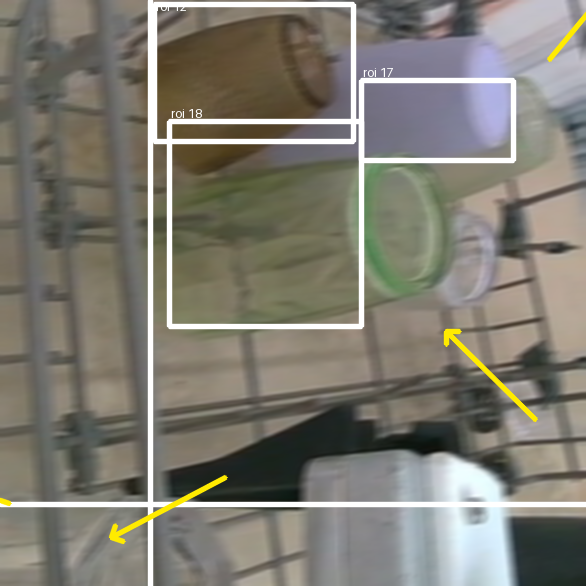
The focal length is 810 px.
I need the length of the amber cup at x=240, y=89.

approximately 9.6 cm

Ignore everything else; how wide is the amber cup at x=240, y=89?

approximately 6.5 cm

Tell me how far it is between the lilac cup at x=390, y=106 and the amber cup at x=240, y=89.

approximately 8.9 cm

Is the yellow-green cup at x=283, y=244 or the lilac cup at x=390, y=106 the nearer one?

the yellow-green cup

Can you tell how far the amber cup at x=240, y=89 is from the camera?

approximately 39.0 cm

